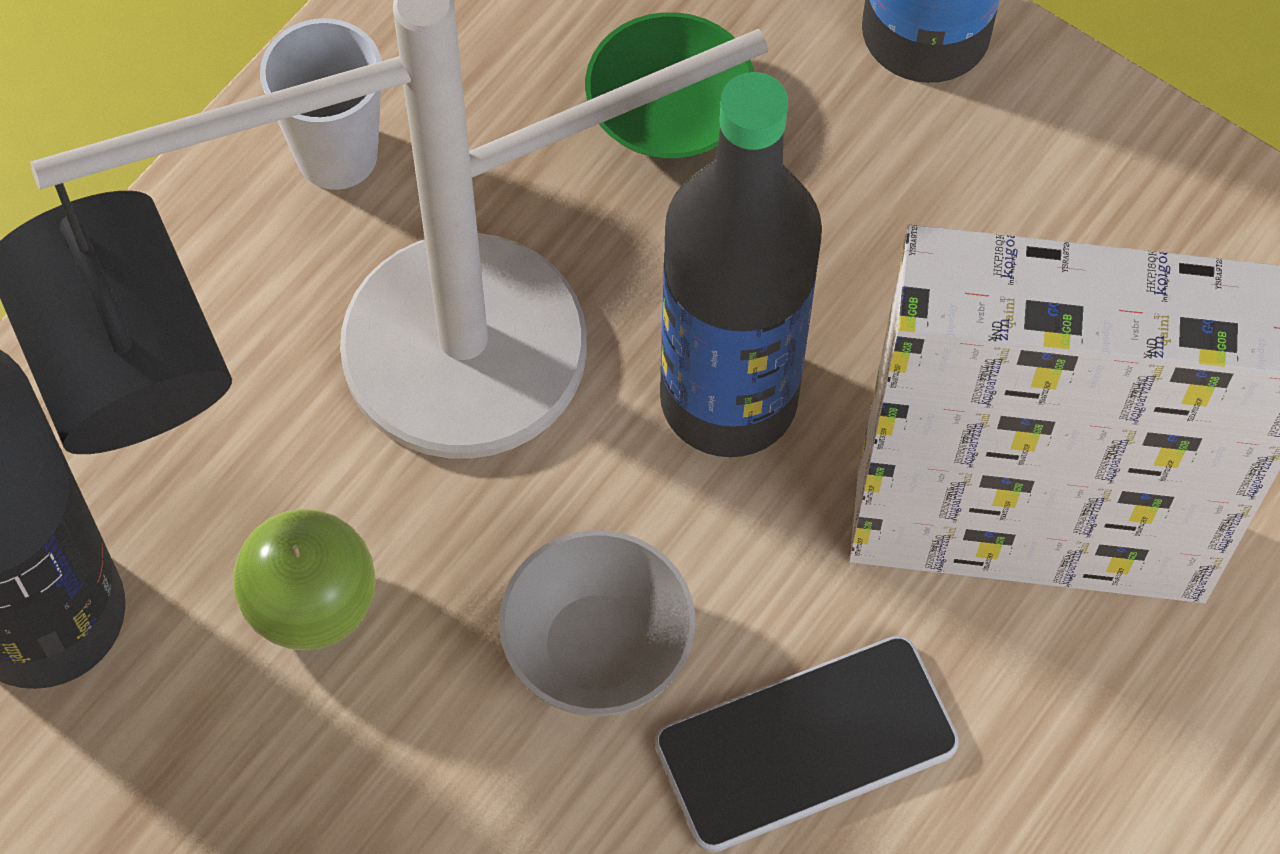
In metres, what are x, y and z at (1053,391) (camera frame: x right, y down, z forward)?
(0.187, -0.016, 1.192)

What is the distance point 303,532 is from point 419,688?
10.5cm

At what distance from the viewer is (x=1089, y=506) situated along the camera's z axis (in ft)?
4.268

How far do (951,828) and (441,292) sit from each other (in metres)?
0.380

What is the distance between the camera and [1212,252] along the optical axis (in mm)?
1485

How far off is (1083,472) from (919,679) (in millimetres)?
164

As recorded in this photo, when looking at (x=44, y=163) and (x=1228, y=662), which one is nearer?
(x=44, y=163)

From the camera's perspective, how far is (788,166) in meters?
1.506

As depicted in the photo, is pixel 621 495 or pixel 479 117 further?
pixel 479 117

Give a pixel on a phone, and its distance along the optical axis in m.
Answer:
(805, 743), 1.353 m

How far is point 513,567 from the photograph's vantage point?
140.1 centimetres

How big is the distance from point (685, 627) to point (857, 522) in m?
0.104

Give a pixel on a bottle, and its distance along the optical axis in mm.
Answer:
(738, 282), 1255 mm

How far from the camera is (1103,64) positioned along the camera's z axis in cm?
153.7

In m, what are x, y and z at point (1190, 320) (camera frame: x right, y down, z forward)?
(0.242, -0.047, 1.160)

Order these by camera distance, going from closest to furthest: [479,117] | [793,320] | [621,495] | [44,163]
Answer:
[44,163] < [793,320] < [621,495] < [479,117]

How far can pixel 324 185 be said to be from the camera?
149.4 cm

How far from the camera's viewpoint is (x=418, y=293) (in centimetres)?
145.5

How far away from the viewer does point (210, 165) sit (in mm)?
1504
